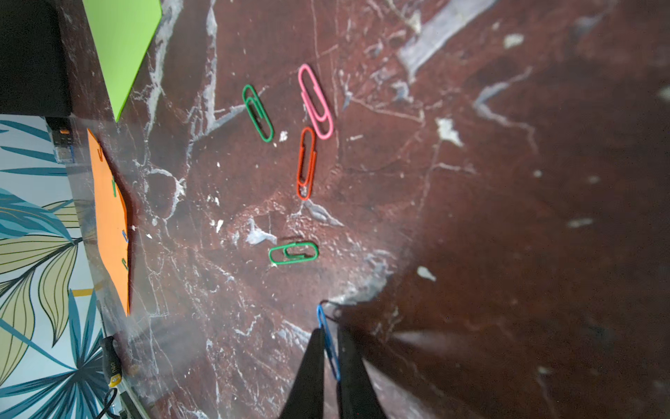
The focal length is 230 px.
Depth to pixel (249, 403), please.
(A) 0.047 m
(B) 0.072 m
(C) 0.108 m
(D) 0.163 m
D
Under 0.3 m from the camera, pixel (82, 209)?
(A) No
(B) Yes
A
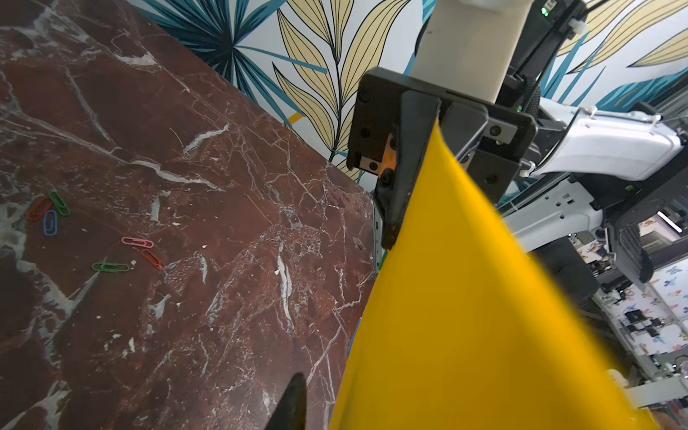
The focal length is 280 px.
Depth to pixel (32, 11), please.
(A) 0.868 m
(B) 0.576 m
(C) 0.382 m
C
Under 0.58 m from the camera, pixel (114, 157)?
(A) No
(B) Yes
B
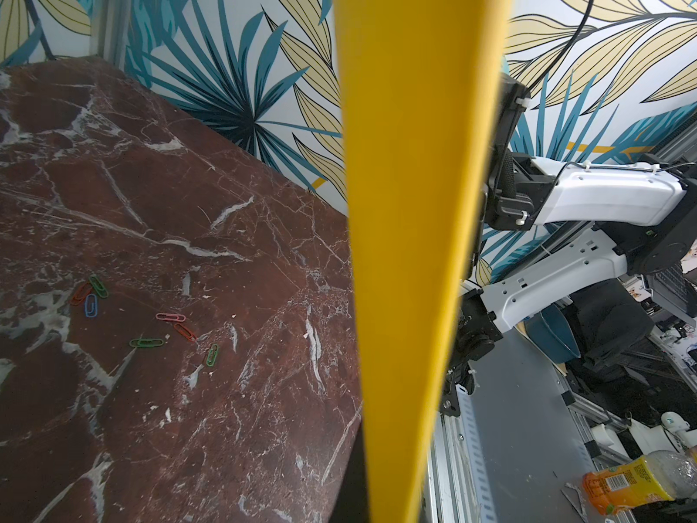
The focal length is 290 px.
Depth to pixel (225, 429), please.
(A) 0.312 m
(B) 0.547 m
A
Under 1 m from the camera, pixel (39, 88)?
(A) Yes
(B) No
A
